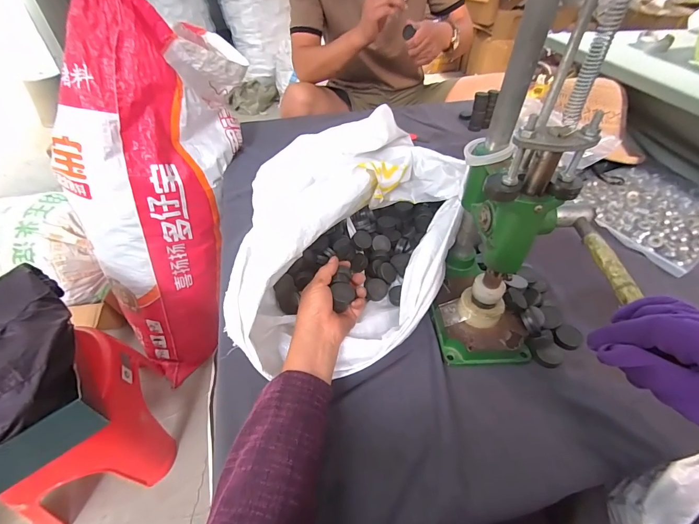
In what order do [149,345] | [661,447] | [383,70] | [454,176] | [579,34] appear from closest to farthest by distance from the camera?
[579,34] → [661,447] → [454,176] → [149,345] → [383,70]

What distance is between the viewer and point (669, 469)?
39.9 cm

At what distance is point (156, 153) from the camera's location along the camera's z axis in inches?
27.41

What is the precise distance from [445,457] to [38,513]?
32.29 inches

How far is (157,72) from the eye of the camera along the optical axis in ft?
2.083

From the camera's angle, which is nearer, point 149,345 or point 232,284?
point 232,284

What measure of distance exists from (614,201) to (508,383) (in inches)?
18.14

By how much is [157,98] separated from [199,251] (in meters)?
0.338

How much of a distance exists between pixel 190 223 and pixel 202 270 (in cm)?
13.8

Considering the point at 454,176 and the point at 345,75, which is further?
the point at 345,75

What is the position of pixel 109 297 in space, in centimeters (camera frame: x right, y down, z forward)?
(-70.1, 10.4, 100.2)

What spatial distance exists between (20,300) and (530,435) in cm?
86.0

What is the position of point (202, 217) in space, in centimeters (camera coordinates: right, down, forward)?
(-34.0, -10.4, 79.9)

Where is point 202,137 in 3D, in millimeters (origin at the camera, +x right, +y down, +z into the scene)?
(-328, -278, 771)

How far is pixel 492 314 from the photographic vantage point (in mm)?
447

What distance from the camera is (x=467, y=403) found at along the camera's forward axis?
1.382ft

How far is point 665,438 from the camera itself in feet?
1.265

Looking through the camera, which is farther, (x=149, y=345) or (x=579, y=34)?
(x=149, y=345)

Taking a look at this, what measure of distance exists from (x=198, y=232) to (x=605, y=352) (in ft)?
2.582

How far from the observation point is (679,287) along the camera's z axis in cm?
53.9

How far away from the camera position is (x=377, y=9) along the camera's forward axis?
0.805m

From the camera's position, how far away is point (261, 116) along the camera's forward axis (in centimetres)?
221.5

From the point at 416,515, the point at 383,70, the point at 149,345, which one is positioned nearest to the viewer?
the point at 416,515
